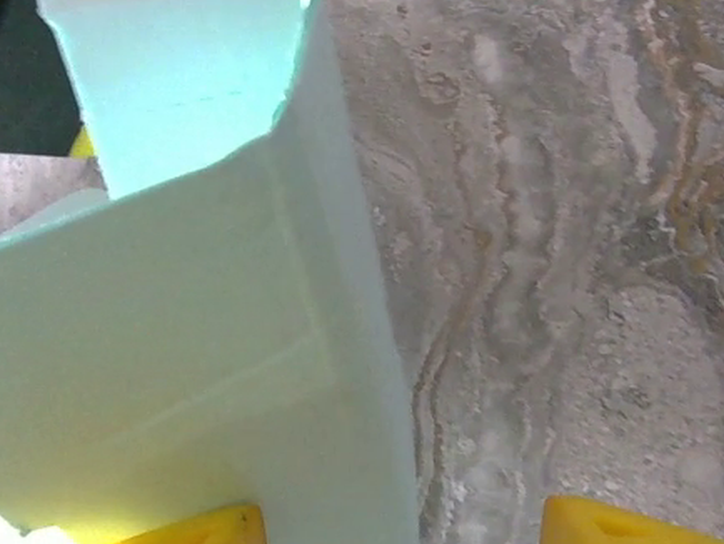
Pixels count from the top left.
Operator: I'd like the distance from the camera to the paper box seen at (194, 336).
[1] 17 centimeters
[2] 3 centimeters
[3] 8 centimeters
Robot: [3] 8 centimeters
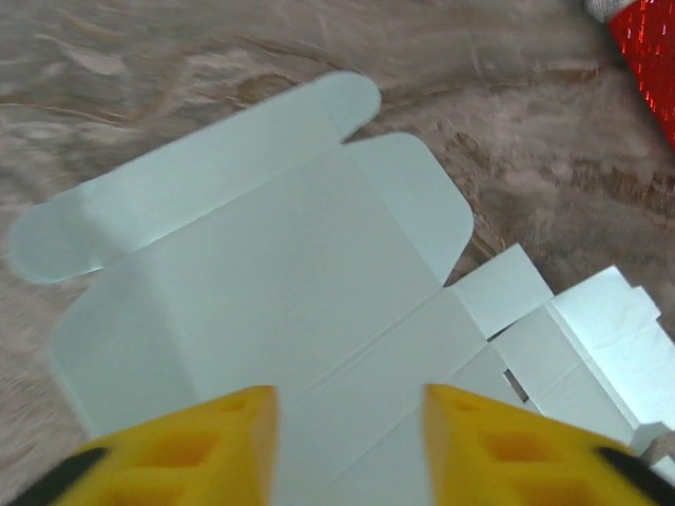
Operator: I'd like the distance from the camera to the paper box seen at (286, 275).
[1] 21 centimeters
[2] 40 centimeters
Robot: [1] 21 centimeters
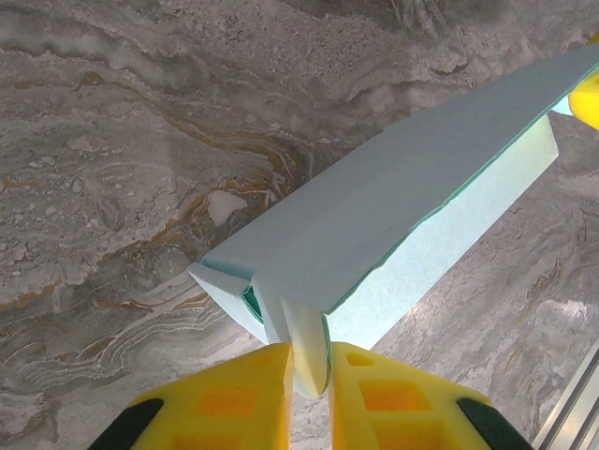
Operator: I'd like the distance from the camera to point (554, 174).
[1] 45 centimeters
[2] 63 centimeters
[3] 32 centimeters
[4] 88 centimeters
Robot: [3] 32 centimeters
